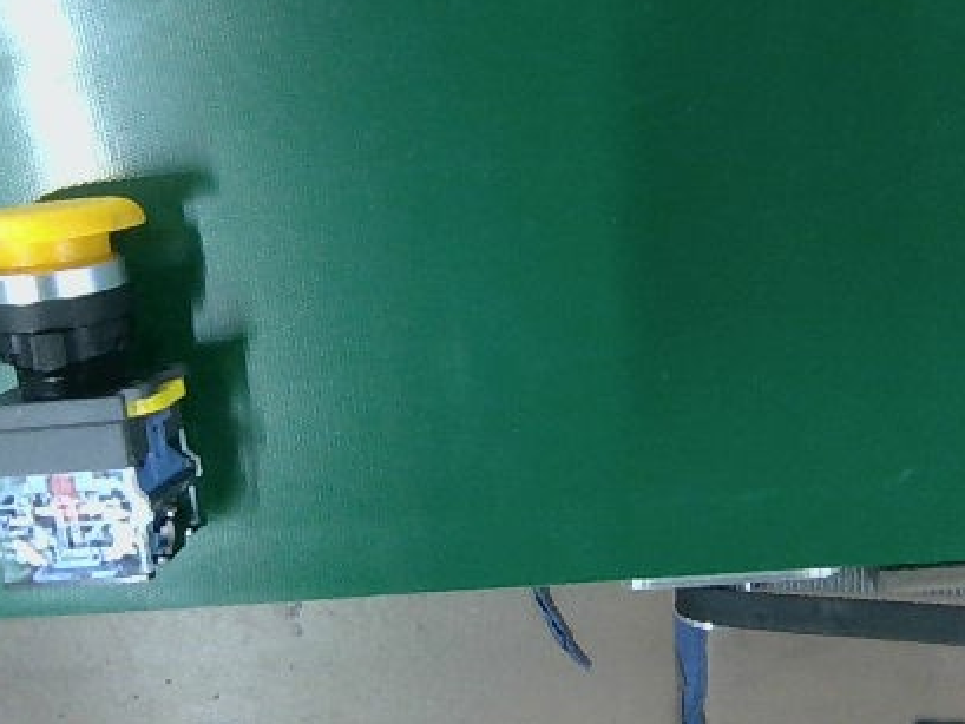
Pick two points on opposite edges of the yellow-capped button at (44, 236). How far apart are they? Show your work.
Actual size ≈ 1.3 cm
Opposite edges: (40, 204), (49, 269)
Size in the image = √((49 - 40)² + (269 - 204)²) = 66 px
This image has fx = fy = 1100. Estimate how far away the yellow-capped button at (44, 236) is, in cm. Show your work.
Distance = focal length × actual size / size in the image = 1100 × 1.3 / 66 = 21.7 cm
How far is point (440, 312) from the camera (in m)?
0.241
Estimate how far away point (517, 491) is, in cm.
24.7
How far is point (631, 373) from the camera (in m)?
0.240
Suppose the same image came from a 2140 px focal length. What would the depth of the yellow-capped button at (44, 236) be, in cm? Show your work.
Distance = focal length × actual size / size in the image = 2140 × 1.3 / 66 = 42.2 cm
